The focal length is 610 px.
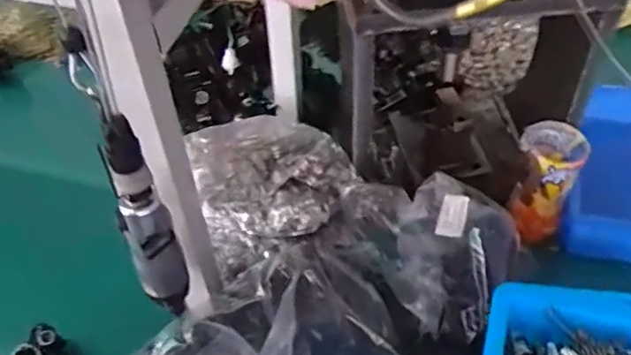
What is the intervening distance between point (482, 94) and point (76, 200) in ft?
1.95

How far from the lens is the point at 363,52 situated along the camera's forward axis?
1.900ft

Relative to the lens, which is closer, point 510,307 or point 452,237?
point 510,307

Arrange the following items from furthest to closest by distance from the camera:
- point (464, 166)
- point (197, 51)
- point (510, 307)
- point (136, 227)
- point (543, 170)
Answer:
point (197, 51), point (464, 166), point (543, 170), point (510, 307), point (136, 227)

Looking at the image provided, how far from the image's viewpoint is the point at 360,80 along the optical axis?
0.61m

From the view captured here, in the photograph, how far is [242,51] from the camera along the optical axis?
0.97 m

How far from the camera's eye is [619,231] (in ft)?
2.19

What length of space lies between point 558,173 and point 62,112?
0.95 metres

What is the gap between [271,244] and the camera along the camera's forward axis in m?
0.68

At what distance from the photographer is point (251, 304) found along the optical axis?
586 millimetres

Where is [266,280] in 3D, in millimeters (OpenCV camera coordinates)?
(-48, 101, 594)

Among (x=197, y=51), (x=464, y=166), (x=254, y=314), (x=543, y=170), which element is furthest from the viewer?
(x=197, y=51)

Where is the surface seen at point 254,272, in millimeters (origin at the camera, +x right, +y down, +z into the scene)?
(-61, 95, 605)

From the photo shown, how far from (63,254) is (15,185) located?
0.12 m

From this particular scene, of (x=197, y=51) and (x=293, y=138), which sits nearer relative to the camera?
(x=293, y=138)

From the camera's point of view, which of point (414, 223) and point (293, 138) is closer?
point (414, 223)

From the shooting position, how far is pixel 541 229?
71.3cm

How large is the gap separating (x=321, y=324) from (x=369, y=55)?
0.27m

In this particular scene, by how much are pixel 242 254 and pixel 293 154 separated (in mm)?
127

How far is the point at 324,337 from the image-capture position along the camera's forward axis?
23.74 inches

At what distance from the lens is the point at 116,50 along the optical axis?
0.39 m

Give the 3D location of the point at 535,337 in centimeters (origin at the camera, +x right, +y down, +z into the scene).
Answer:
(18.4, 13.4, 50.6)

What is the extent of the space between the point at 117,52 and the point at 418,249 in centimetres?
37.2
